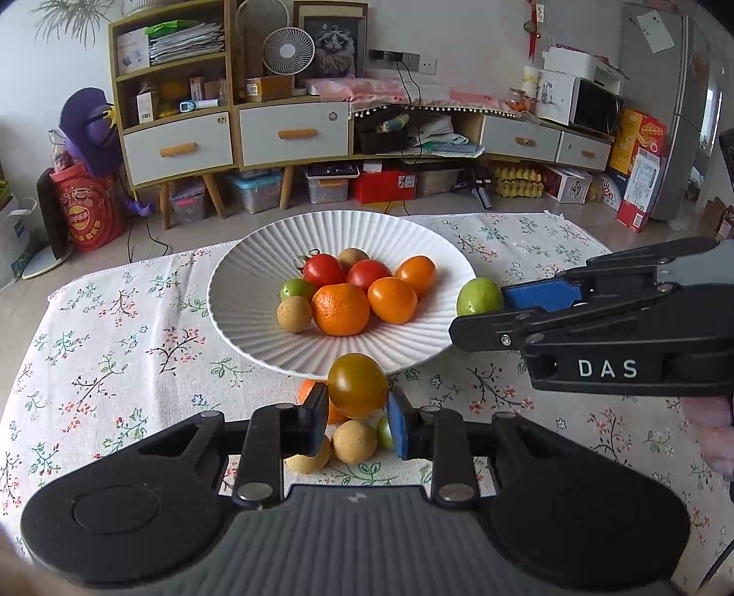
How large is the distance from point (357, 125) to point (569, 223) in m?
0.823

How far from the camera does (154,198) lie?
3.327 feet

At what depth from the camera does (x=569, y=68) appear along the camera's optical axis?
1.041 metres

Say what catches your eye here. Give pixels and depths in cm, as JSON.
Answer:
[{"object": "tablecloth", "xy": [115, 330], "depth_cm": 26.3}, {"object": "plate", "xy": [257, 257], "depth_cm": 29.4}, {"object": "tomato", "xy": [358, 385], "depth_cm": 15.1}, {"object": "cabinet", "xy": [184, 147], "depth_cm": 88.3}]

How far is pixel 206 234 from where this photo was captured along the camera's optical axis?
1.051m

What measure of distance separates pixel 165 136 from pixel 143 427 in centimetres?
101.3

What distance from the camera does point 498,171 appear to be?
132.0cm

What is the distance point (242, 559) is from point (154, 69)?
46.49 inches

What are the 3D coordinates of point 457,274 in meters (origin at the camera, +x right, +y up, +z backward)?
(0.082, 0.032, -0.272)

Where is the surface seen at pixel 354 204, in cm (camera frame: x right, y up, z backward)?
(-0.9, 40.4, -122.5)

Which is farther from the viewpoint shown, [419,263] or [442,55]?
[442,55]

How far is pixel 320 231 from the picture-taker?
0.329 m

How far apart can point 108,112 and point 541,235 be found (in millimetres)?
1252

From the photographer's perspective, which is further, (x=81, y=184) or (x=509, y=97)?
(x=509, y=97)

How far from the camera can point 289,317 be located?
23.3 cm

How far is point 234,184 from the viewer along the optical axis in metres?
1.133

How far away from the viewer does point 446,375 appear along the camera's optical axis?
24.0 centimetres

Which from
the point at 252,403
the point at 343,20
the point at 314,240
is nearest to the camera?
the point at 252,403
